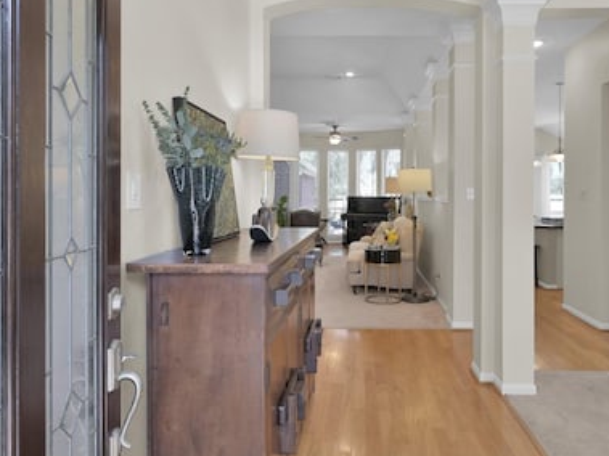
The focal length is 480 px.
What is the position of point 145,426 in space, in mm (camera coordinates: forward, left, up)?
(1698, 516, -650)

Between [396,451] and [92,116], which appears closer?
[92,116]

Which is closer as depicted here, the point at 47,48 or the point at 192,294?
the point at 47,48

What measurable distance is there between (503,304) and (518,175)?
0.86 metres

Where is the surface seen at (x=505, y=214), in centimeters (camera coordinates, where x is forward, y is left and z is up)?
(306, -133, 9)

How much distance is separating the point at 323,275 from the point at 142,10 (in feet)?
20.1

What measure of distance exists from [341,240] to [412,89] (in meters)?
5.30

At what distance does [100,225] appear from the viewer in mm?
1305

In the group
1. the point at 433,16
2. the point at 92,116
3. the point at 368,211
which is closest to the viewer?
the point at 92,116

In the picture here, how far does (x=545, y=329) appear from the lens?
4446 millimetres

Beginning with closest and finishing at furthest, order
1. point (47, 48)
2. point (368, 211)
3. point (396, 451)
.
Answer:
1. point (47, 48)
2. point (396, 451)
3. point (368, 211)

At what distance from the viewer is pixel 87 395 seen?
1.32 m

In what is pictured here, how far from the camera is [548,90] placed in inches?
264

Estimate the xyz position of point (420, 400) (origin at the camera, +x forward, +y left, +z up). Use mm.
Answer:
(3043, -738, -1079)

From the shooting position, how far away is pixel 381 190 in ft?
37.9

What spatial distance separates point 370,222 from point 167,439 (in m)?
9.34

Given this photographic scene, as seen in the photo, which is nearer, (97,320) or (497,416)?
(97,320)

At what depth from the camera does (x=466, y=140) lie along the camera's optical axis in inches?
176

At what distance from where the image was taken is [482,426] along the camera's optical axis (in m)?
2.70

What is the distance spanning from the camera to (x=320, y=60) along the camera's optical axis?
6.52m

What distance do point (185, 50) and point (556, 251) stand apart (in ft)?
19.1

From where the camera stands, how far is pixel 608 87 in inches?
166

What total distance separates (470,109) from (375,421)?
3.06 meters
